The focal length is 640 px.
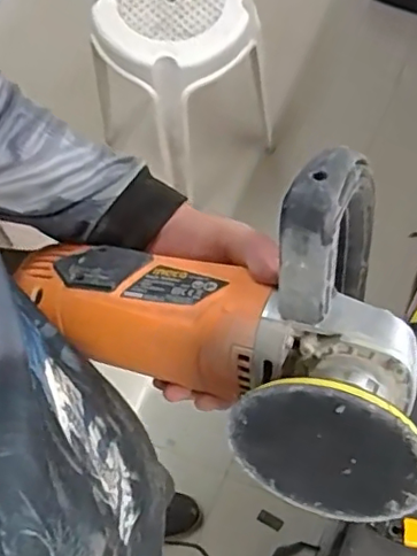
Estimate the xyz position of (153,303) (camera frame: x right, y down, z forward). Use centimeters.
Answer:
(-3.5, 1.9, 42.3)

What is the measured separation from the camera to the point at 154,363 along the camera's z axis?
45.1 centimetres

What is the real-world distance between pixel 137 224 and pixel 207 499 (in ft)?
3.522

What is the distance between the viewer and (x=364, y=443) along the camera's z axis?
331 millimetres

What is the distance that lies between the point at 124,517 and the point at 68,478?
0.058m

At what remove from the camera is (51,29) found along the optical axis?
2.094 m

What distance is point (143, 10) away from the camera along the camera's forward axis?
4.677 ft

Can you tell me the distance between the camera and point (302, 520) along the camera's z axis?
1.335m

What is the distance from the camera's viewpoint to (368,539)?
625 mm

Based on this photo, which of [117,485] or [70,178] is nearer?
[117,485]

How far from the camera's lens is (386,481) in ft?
1.130

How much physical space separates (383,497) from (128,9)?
128.4 centimetres

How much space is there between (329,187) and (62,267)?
20.6 cm

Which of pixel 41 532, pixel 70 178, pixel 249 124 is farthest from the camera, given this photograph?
pixel 249 124

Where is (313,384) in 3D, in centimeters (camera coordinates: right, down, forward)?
(5.4, 5.6, 32.3)

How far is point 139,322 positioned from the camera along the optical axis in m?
0.431

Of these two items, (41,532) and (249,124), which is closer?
(41,532)

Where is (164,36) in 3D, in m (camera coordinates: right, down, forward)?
(-0.081, -0.466, 1.396)

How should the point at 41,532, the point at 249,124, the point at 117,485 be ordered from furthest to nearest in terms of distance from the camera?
the point at 249,124
the point at 117,485
the point at 41,532

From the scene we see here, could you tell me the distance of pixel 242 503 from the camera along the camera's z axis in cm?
138.9

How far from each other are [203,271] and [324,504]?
0.566ft

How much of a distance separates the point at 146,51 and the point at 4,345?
1.179 meters
